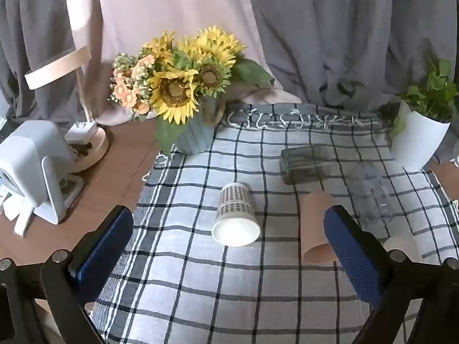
Before I pick it up, is the white cup at pixel [235, 226] wider than 4.5 centimetres? Reply YES or NO.
Answer: YES.
Compute the depth of the lamp at pixel [86, 134] in camera coordinates. (Unit: centimeters) A rough figure will do.
Answer: 55 centimetres.
Please tell me the depth of the checked cloth as seen from the camera. (Unit: centimeters) A rough figure will do.
Answer: 27 centimetres.
